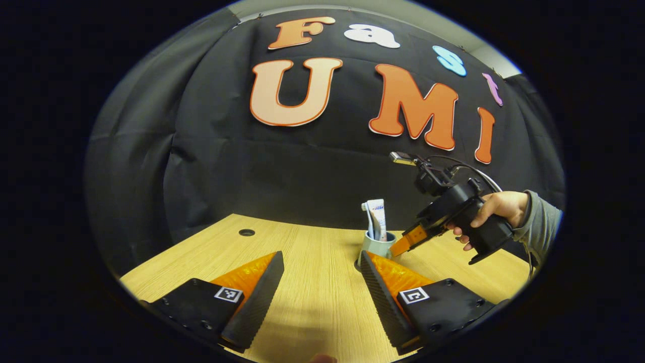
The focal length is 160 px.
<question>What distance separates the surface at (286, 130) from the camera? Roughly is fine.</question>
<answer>19 in</answer>
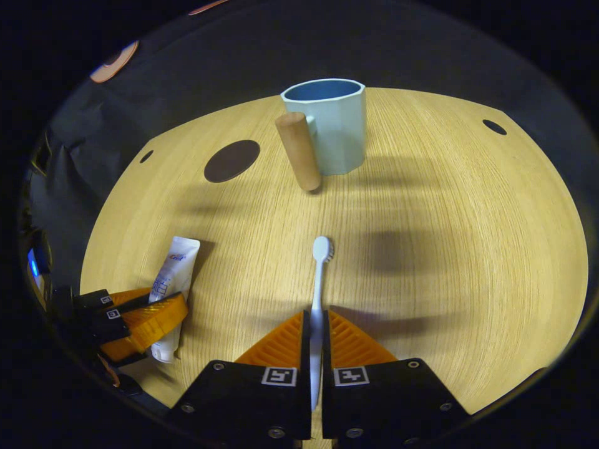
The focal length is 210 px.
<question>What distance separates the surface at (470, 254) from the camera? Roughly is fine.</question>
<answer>6 in</answer>
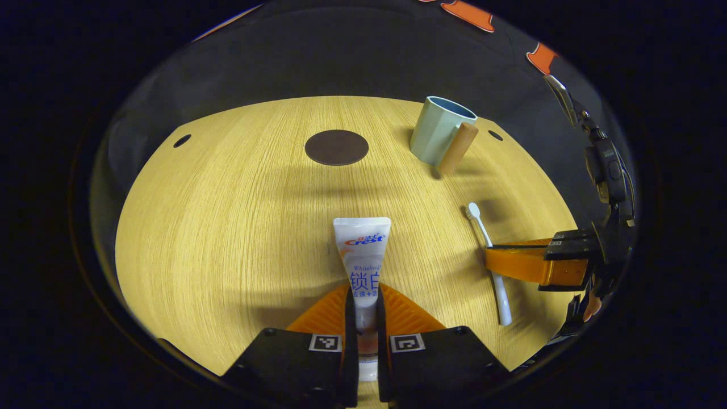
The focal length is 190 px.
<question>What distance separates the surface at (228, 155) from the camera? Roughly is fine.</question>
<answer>9 in</answer>
